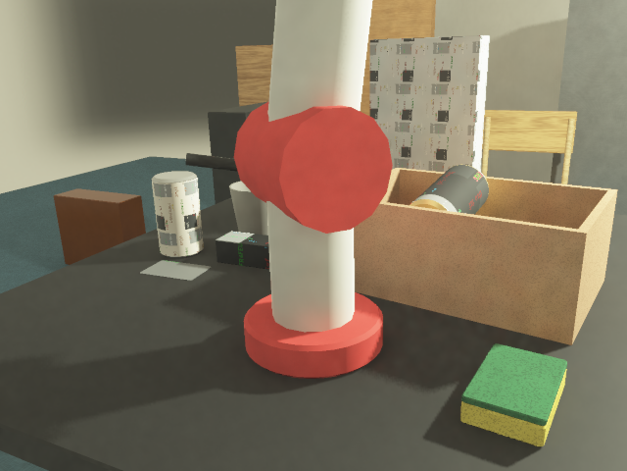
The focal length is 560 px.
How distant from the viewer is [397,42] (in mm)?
928

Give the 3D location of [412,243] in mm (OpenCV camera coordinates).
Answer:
(114, 10, 643)

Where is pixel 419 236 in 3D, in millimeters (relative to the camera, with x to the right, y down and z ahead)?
(121, 2, 636)

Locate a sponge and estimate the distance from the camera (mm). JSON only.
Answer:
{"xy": [514, 393], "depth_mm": 449}

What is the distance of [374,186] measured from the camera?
49.8 centimetres

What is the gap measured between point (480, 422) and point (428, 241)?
0.233 meters

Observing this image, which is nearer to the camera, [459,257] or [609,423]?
[609,423]

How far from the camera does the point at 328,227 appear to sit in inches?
19.22

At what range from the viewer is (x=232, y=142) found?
204.1 centimetres

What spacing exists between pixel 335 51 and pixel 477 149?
0.533 metres

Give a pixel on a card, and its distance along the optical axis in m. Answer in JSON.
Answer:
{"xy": [175, 270], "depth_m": 0.795}

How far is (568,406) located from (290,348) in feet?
0.801

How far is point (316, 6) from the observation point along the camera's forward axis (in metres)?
0.455

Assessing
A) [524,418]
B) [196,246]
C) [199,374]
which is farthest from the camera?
[196,246]

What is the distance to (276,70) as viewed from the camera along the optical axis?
1.598ft

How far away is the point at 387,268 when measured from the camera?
67.2cm

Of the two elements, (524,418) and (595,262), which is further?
(595,262)

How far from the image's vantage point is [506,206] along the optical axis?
0.763 meters

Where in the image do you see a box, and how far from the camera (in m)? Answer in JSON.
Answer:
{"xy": [430, 99], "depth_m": 0.926}

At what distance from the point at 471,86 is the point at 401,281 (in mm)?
392

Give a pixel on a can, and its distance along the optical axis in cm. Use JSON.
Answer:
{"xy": [177, 214], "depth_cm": 81.8}
